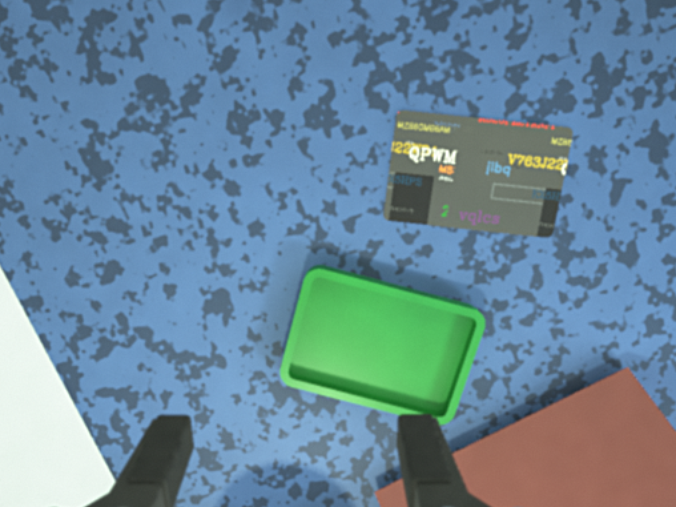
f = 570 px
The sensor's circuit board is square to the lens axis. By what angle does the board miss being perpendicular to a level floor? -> 81°
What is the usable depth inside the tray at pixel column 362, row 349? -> 0.8 cm
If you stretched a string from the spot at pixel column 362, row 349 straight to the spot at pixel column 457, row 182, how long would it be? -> 9.8 cm
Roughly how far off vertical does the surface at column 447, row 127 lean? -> 90°
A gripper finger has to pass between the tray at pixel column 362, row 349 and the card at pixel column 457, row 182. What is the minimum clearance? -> 3.1 cm
